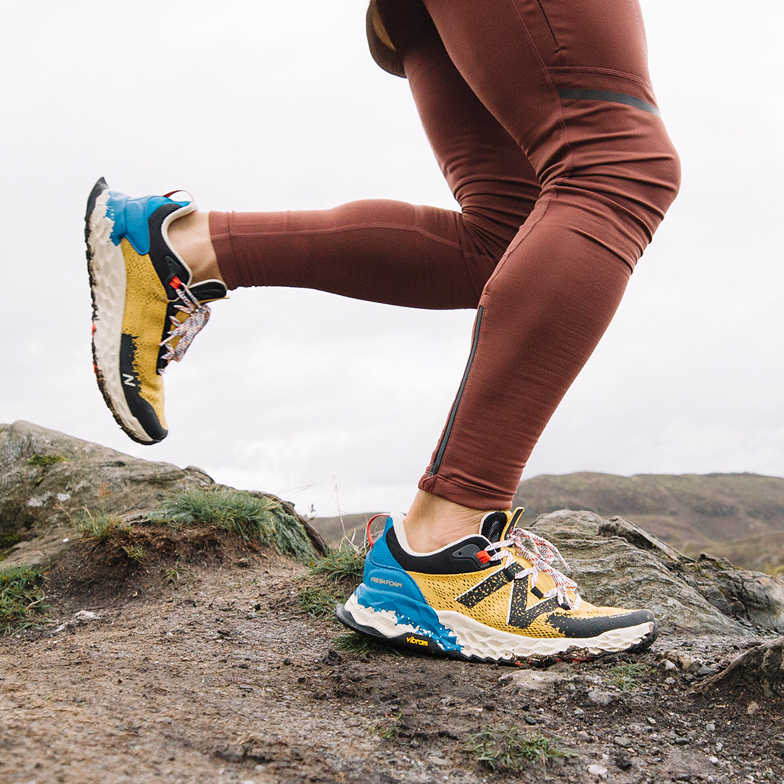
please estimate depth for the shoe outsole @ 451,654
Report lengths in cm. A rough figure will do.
Its depth is about 96 centimetres.
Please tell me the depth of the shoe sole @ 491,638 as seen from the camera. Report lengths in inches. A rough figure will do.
Roughly 38 inches.
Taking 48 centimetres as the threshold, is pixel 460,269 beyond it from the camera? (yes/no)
Yes
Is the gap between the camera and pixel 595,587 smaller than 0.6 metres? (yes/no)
No
